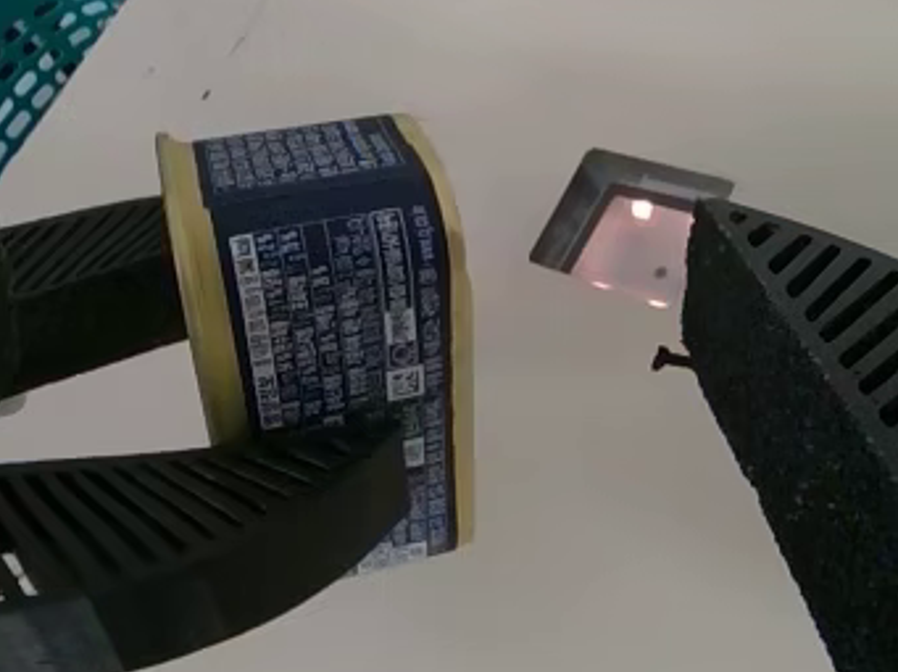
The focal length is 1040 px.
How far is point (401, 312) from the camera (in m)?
0.180
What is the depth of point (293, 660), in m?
0.354
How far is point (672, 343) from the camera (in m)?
0.338
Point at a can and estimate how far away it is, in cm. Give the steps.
Position in the image: (317, 241)
Edges: (195, 361), (469, 323)
Apparent span = √((469 - 195)² + (361 - 323)²) = 277 px
True span ≈ 4.8 cm
Depth = focal length · true span / apparent span = 1040 · 4.8 / 277 = 18.0 cm
